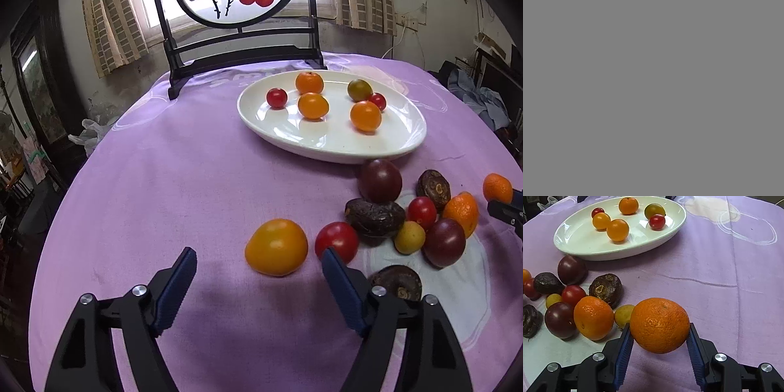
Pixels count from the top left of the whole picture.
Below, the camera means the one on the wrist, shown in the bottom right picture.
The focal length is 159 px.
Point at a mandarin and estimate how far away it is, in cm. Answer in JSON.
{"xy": [659, 325], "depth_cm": 10.2}
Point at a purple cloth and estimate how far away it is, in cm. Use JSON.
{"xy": [749, 271], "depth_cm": 21.3}
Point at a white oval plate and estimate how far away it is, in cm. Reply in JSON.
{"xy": [577, 245], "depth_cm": 25.5}
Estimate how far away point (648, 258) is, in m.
0.23
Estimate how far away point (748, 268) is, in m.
0.22
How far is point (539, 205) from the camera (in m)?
0.90
